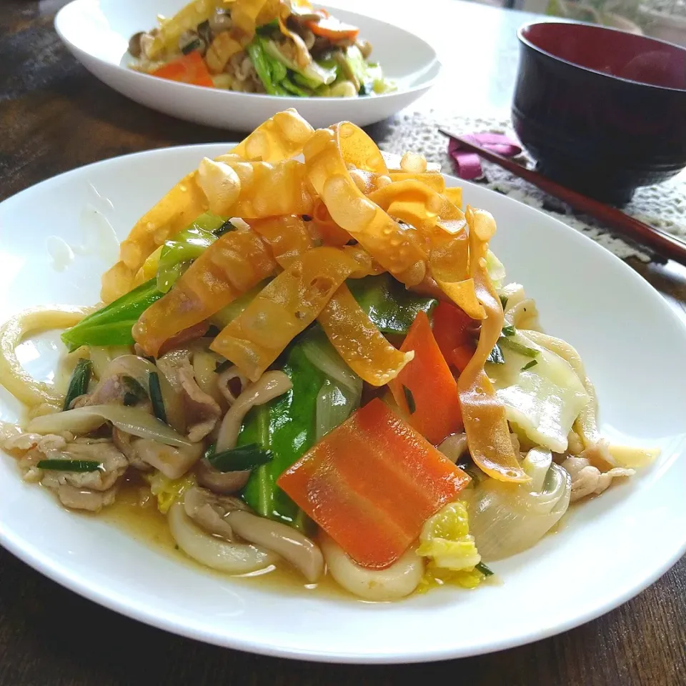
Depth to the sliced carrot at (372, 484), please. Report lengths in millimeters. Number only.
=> 262
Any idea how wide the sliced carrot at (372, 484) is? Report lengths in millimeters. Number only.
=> 44
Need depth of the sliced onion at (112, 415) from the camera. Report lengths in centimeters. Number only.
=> 27.3
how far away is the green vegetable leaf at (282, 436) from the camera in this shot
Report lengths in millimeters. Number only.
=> 270
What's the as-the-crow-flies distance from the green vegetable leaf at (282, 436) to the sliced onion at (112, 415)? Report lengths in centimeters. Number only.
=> 4.9
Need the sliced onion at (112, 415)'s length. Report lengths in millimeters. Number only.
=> 45
